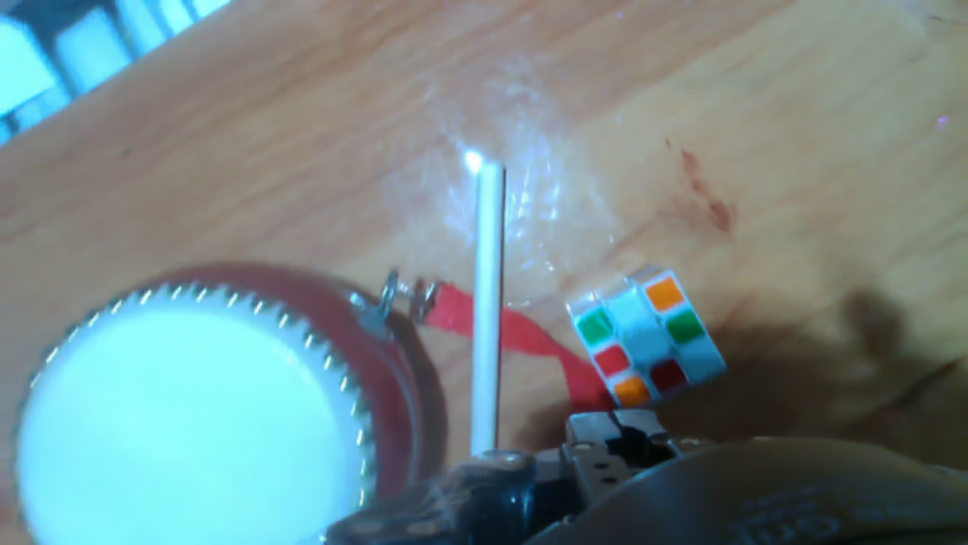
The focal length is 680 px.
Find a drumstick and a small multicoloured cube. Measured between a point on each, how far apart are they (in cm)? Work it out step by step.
Drumstick: at (486, 362), depth ~ 39.4 cm
Small multicoloured cube: at (651, 347), depth ~ 33.1 cm
Difference across the image ~ 8.2 cm
Depth difference = 39.4 - 33.1 = 6.3 cm
Total distance = sqrt(difference across the image**2 + depth difference**2) = sqrt(8.2**2 + 6.3**2) = 10.3 cm
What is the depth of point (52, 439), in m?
0.29
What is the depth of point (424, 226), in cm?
39.5
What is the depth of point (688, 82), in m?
0.38
